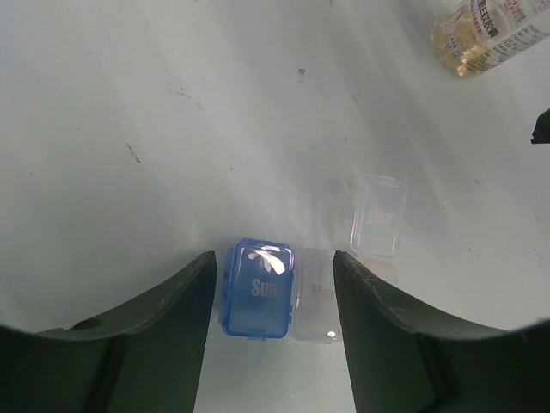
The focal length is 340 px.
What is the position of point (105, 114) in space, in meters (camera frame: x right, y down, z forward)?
(-0.075, -0.041, 0.145)

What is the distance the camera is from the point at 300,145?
0.181m

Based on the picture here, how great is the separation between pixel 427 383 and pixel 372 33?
8.53 inches

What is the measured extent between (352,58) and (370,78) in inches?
0.66

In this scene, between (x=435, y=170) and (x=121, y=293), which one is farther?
(x=435, y=170)

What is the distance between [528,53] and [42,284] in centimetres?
37.5

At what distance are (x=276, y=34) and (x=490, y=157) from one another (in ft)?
0.573

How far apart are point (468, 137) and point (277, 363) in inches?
7.85

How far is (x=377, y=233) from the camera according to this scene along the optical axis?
0.191 meters

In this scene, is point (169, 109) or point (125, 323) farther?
point (169, 109)

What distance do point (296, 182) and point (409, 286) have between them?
0.298 ft

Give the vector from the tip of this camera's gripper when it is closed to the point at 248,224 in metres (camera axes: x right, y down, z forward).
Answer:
(-0.012, -0.010, 0.013)

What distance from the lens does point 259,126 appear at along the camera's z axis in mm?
173

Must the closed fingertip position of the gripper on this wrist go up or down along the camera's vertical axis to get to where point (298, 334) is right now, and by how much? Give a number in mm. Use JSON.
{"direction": "down", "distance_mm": 42}

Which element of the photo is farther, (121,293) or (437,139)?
(437,139)

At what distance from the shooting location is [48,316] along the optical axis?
0.412ft

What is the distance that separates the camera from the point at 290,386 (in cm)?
15.7

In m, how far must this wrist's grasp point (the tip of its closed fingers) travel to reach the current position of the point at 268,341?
0.045

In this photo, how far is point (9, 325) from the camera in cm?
12.0

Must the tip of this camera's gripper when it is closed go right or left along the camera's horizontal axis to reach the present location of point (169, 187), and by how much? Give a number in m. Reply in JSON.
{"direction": "left", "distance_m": 0.047}

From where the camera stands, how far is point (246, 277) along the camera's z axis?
136 mm

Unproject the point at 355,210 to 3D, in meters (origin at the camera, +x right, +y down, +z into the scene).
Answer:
(0.043, 0.001, 0.188)

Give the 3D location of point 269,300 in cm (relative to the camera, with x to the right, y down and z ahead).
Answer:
(-0.4, 3.7, 13.7)

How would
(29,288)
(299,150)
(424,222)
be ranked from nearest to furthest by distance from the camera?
(29,288)
(299,150)
(424,222)

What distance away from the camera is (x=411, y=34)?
0.753 feet

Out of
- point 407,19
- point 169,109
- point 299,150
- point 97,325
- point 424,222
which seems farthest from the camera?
point 407,19

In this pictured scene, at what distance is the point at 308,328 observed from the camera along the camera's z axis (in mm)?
160
